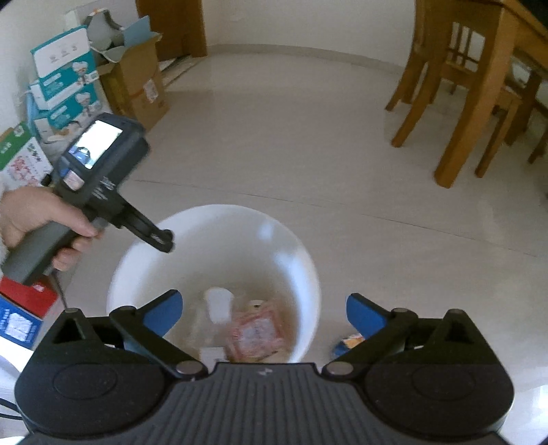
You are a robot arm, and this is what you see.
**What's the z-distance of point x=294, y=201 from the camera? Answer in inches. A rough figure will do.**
24 in

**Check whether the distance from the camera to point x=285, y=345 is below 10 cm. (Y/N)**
N

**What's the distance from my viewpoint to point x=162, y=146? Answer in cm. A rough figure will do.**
76 cm

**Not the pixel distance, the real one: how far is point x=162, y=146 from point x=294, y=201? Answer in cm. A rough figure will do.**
50 cm

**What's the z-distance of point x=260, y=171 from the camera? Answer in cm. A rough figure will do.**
68 cm

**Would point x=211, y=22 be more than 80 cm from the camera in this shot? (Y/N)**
Y

